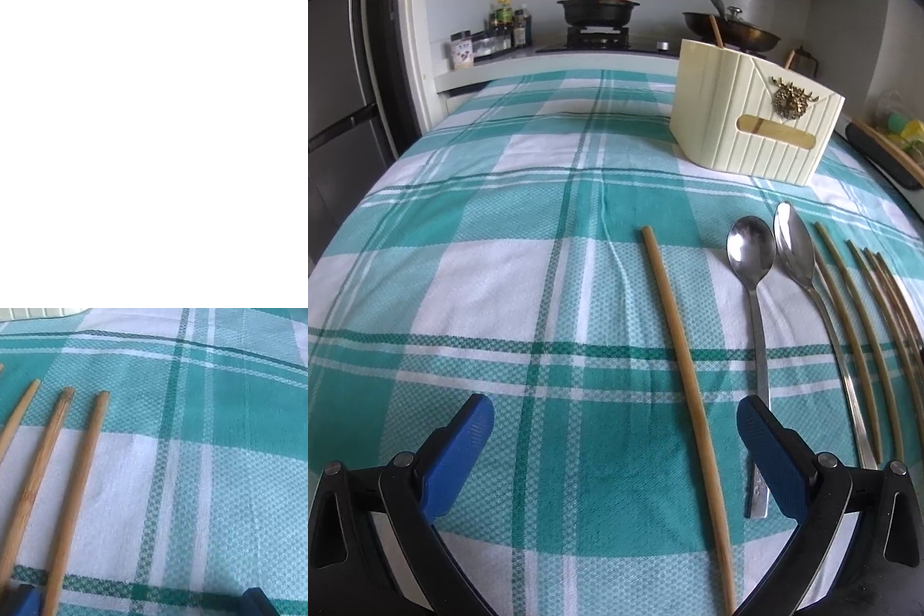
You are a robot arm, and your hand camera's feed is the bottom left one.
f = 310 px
Input: What's the depth to the spot at x=144, y=599? Answer in inches.
Output: 4.4
Input: Distance of the spot at x=69, y=562 from the lens? Answer in inches.
Output: 4.7
Input: The spot at x=3, y=373 is how far from the camera? Answer in inches.
Output: 7.4
Input: dist the spot at x=239, y=573 to the spot at x=279, y=361? Answer in inches.
Output: 6.5
Input: Between the spot at x=277, y=375 and the spot at x=287, y=575, what's closest to the camera?
Output: spot at x=287, y=575
Input: Find the distance between the spot at x=239, y=573 and the camera. Answer in inches.
Output: 4.7
Input: What is the true 3D distance from the spot at x=69, y=562 to the spot at x=3, y=373? Answer in inches.
Output: 5.5
